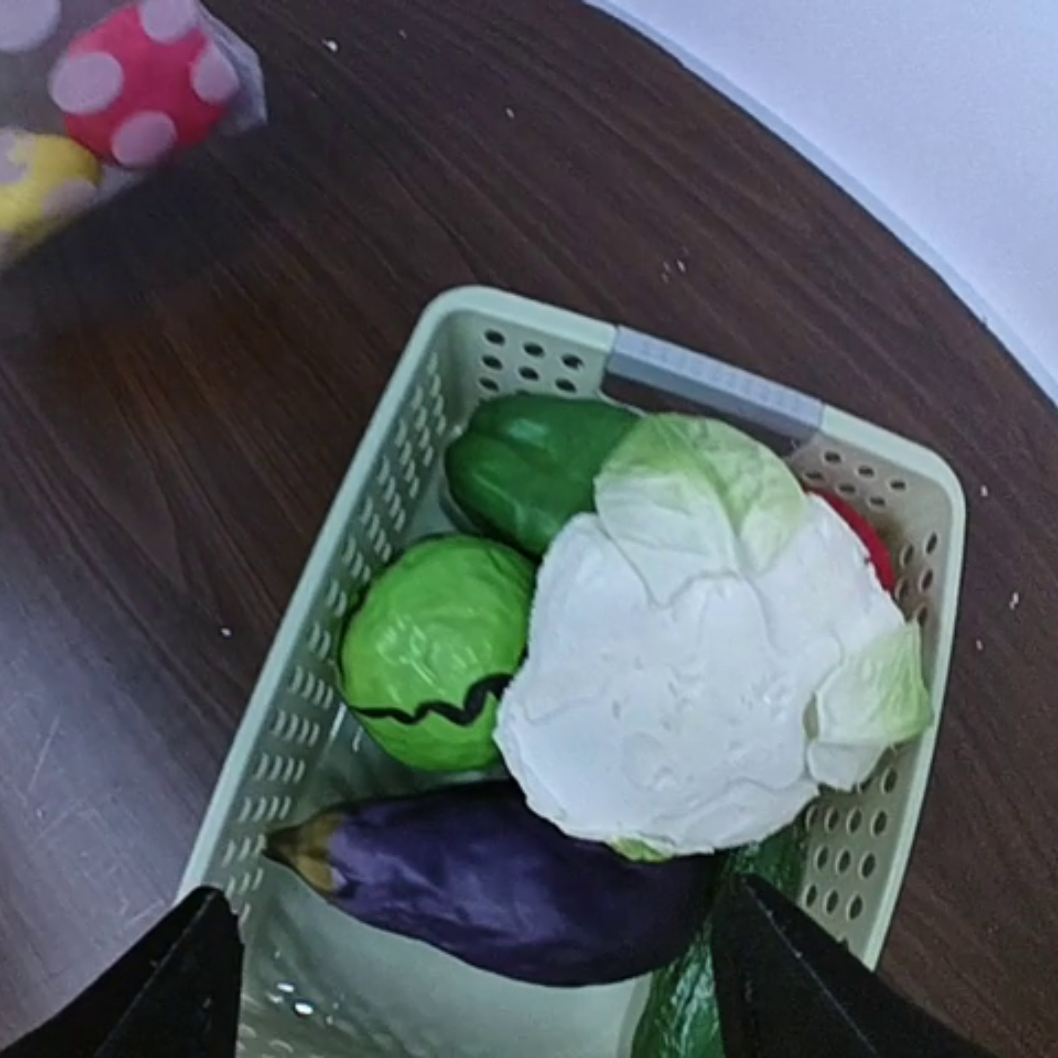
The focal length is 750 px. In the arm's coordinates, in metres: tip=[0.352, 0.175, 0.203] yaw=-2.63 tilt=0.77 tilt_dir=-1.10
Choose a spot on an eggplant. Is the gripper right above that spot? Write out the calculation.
Eggplant: at (490, 884)
Spot straight below the gripper: (462, 853)
Gap right in the picture: about 0.007 m
Gap up in the picture: about -0.010 m
Picture right, in the arm's axes = (cos(yaw), sin(yaw)) = (cos(-2.63), sin(-2.63)) = (-0.872, -0.490)
Picture up, in the arm's axes = (-sin(yaw), cos(yaw)) = (0.490, -0.872)
Move = gap right * picture right + gap up * picture up = 0.007 * (-0.872, -0.490) + (-0.010) * (0.490, -0.872) = (-0.011, 0.005) m
New position = tip + move = (0.352, 0.175) + (-0.011, 0.005) = (0.341, 0.180) m
Distance to move = sqrt((-0.011)^2 + 0.005^2) = 0.012 m
Lined up (within 0.02 m)? 0.012 < 0.02, so yes
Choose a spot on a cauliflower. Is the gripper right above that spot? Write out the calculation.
Cauliflower: at (688, 686)
Spot straight below the gripper: (462, 853)
Gap right in the picture: about 0.055 m
Gap up in the picture: about 0.043 m
Picture right, in the arm's axes = (cos(yaw), sin(yaw)) = (cos(-2.63), sin(-2.63)) = (-0.872, -0.490)
Picture up, in the arm's axes = (-sin(yaw), cos(yaw)) = (0.490, -0.872)
Move = gap right * picture right + gap up * picture up = 0.055 * (-0.872, -0.490) + 0.043 * (0.490, -0.872) = (-0.027, -0.064) m
New position = tip + move = (0.352, 0.175) + (-0.027, -0.064) = (0.325, 0.111) m
Distance to move = sqrt((-0.027)^2 + (-0.064)^2) = 0.069 m
Lined up (within 0.02 m)? 0.069 >= 0.02, so no
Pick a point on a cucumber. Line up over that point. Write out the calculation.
Cucumber: at (691, 1001)
Spot straight below the gripper: (462, 853)
Gap right in the picture: about 0.080 m
Gap up in the picture: about -0.063 m
Picture right, in the arm's axes = (cos(yaw), sin(yaw)) = (cos(-2.63), sin(-2.63)) = (-0.872, -0.490)
Picture up, in the arm's axes = (-sin(yaw), cos(yaw)) = (0.490, -0.872)
Move = gap right * picture right + gap up * picture up = 0.080 * (-0.872, -0.490) + (-0.063) * (0.490, -0.872) = (-0.101, 0.016) m
New position = tip + move = (0.352, 0.175) + (-0.101, 0.016) = (0.251, 0.191) m
Distance to move = sqrt((-0.101)^2 + 0.016^2) = 0.102 m
Lined up already (within 0.02 m)? 0.102 >= 0.02, so no
